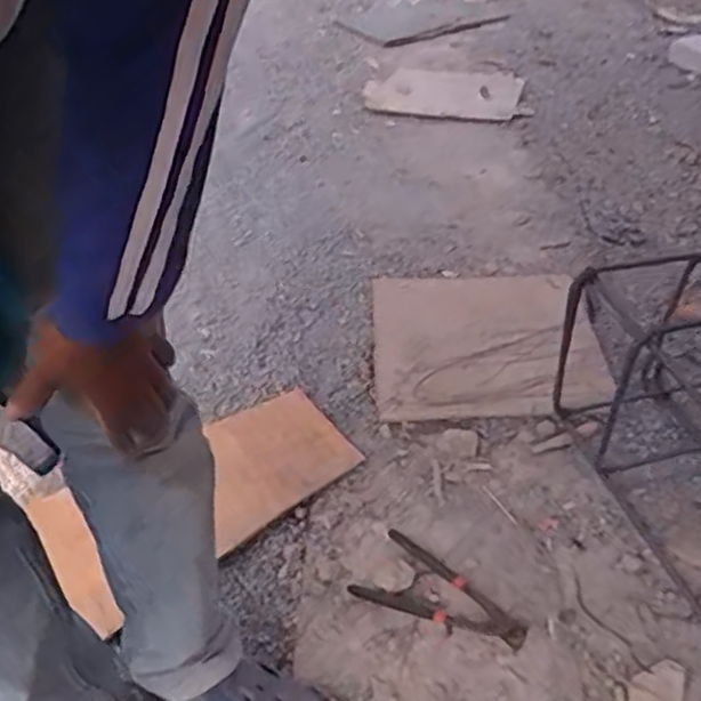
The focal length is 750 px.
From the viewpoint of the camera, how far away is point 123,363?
0.58m

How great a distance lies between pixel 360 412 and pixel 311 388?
0.358 ft

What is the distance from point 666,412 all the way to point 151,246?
0.97 meters

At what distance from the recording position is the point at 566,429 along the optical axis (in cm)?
116.1

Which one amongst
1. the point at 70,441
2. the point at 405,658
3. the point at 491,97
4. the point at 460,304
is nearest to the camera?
the point at 70,441

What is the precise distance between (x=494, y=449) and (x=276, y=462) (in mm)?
336

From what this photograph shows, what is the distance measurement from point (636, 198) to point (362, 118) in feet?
2.55

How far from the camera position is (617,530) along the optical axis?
1.03m

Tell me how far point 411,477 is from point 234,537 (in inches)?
10.74

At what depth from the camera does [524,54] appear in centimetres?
238.9

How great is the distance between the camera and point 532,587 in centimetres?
98.1

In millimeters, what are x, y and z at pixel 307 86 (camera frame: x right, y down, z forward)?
(-130, -802, 2279)

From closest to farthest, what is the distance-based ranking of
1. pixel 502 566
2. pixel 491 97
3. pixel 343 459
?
pixel 502 566
pixel 343 459
pixel 491 97

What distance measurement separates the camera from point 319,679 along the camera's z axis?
0.89m

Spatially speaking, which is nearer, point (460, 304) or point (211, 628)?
point (211, 628)

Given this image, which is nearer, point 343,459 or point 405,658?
point 405,658

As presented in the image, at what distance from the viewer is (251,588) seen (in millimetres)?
999

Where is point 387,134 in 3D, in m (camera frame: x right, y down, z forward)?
(0.101, -0.589, 2.045)

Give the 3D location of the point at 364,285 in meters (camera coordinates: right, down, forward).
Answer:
(0.029, -0.130, 1.509)

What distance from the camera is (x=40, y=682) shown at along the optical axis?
0.75 meters

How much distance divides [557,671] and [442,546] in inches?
8.75

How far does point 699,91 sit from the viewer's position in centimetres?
214.8
